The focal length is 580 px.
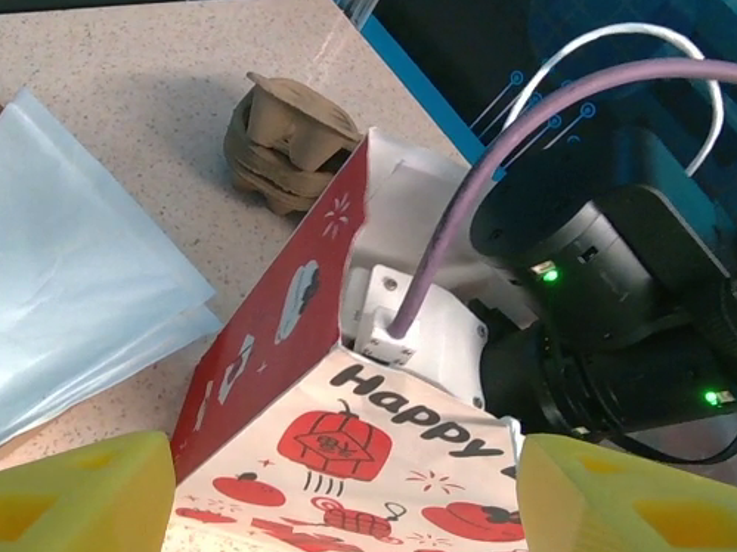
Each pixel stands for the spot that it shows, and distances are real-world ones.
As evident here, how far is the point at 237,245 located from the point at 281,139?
4.29 inches

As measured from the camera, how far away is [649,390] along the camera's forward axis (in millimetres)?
225

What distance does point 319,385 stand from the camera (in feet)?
0.662

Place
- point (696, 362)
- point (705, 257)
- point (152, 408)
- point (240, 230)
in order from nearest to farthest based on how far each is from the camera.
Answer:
point (705, 257) → point (696, 362) → point (152, 408) → point (240, 230)

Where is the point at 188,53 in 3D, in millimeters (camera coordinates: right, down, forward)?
(-192, -237, 591)

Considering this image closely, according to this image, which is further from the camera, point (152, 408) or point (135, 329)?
point (152, 408)

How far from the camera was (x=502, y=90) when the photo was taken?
0.751 m

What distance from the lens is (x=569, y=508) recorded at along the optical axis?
0.077m

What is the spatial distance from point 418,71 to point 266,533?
66.2cm

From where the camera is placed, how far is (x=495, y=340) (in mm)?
285

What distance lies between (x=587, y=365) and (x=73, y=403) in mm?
269

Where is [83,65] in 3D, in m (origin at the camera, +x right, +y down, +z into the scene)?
(-0.267, -0.197, 0.514)

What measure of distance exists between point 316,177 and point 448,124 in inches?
14.63

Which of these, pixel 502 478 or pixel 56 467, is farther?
pixel 502 478

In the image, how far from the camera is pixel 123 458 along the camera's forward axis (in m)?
0.078

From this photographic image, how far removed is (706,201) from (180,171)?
42.3cm

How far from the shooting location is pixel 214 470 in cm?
27.0

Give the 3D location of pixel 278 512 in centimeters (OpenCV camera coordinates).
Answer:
(-4.9, 12.7, 31.0)

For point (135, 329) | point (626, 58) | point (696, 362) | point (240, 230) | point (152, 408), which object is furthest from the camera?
point (626, 58)

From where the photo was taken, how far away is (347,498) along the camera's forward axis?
27.9 cm

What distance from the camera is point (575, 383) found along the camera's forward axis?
0.799ft

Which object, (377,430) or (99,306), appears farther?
(99,306)

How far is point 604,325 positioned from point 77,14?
0.572 m
